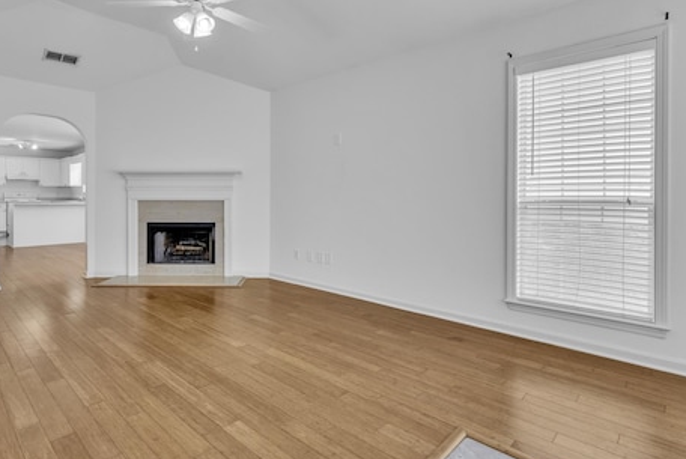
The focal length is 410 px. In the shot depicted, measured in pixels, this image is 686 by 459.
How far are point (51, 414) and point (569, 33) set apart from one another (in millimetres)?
4055

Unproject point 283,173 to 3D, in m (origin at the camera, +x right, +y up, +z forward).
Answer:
(-0.79, 0.73, 5.25)

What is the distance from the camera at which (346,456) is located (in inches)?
74.1

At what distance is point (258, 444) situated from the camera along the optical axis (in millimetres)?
1922

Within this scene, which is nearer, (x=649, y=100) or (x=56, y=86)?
(x=649, y=100)

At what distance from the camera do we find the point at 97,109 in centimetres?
509

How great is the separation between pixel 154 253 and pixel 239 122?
2.12 m

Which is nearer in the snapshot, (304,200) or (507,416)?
(507,416)

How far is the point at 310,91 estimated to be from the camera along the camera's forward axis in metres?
4.84

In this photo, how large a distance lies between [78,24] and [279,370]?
405 centimetres

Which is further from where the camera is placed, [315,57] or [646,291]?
[315,57]

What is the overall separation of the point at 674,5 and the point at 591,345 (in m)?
2.31

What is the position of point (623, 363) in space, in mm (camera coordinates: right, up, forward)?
(1850, -875, 3028)

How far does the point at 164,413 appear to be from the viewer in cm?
213

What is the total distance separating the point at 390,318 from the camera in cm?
392

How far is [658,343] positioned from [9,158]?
12963 mm

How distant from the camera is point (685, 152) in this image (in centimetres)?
276

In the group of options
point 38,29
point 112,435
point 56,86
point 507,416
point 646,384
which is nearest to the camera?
point 112,435

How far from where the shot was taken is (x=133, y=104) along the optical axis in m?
5.14

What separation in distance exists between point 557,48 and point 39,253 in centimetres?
847

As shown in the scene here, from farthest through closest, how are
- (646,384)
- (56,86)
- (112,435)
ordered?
(56,86) → (646,384) → (112,435)

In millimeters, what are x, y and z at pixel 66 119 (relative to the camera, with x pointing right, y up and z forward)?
(-3532, 1402, 4865)

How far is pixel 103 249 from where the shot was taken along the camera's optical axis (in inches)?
205
